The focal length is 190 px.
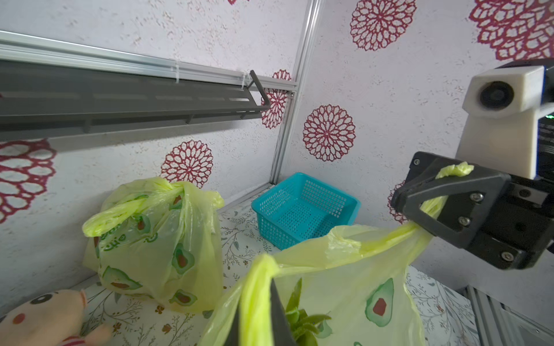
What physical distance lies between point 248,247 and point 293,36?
25.77 inches

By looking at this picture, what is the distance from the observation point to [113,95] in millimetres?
272

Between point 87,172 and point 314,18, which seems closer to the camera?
point 87,172

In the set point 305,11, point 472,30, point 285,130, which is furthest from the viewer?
point 285,130

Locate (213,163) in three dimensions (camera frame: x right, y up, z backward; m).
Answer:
(-0.152, 0.022, -0.586)

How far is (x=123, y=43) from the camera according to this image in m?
0.314

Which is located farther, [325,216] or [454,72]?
[325,216]

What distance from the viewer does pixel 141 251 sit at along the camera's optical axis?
0.917ft

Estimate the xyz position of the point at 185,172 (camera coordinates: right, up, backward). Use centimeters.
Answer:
(-20.9, -0.3, -51.6)

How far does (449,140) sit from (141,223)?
2.544ft

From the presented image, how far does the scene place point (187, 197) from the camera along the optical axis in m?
0.303

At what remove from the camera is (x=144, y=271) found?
28.7 cm

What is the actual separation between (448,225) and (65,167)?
499 millimetres

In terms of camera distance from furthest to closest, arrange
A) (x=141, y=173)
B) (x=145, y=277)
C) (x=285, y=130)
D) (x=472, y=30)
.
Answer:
(x=285, y=130) > (x=472, y=30) > (x=141, y=173) > (x=145, y=277)

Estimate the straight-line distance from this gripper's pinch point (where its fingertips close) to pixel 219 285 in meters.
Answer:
0.271

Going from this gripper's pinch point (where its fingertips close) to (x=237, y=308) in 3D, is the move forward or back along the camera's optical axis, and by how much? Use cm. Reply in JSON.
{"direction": "back", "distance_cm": 2.5}

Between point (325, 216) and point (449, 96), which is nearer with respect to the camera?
point (449, 96)

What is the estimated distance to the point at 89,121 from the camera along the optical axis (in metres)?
0.234

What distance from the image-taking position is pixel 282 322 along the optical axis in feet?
0.207

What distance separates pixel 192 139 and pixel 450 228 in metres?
0.491

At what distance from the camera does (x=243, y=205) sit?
71.5 centimetres

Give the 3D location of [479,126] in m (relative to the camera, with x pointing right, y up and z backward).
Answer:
(0.188, 0.037, -0.168)

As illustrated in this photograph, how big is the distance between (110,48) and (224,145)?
0.333m

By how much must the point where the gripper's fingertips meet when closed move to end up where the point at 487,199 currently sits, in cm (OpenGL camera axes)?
(16.2, 3.2, -4.5)

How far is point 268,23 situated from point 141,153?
0.465 metres

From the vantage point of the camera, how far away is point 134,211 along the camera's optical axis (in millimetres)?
293

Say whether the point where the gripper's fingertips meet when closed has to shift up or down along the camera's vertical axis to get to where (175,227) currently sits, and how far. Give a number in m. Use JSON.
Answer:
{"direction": "down", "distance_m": 0.024}
